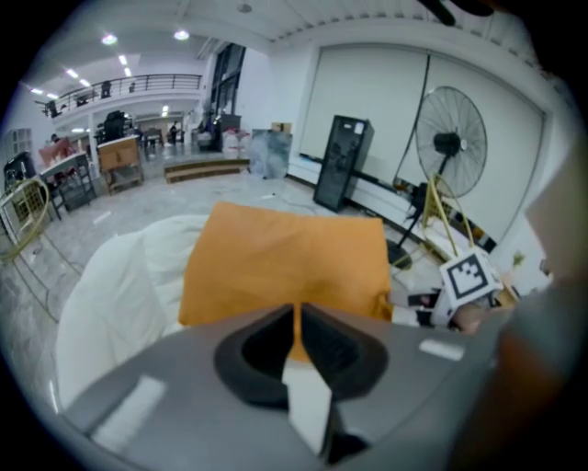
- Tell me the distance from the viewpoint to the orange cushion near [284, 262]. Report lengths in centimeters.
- about 28 centimeters
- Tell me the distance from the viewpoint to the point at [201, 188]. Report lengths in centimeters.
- about 154 centimeters
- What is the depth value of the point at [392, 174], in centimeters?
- about 155 centimeters
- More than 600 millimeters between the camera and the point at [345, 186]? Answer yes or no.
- yes
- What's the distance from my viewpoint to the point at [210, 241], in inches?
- about 12 inches
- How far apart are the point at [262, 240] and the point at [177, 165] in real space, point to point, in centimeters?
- about 261 centimeters
